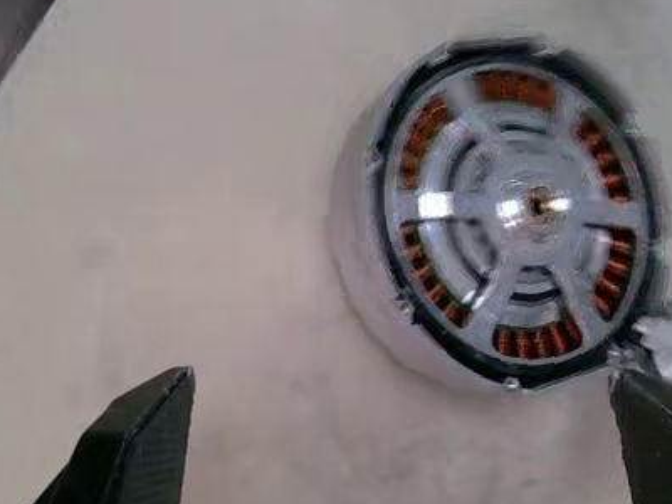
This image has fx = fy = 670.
Q1. How far is the rotor at (514, 212) from where the picture was taken, in inches? Roughly is fine.
A1. That's 7 inches.

Q2. Less than 3 inches from the camera: is that where point (656, 204) is? Return a boolean.
A2. False

Q3. How far apart, point to point, are point (271, 274) and point (556, 89), in inches? Roughly is fine.
A3. Looks like 4 inches.

Q4. Would you say point (338, 348) sits under 9.9 inches away from the camera? Return a boolean.
A4. True

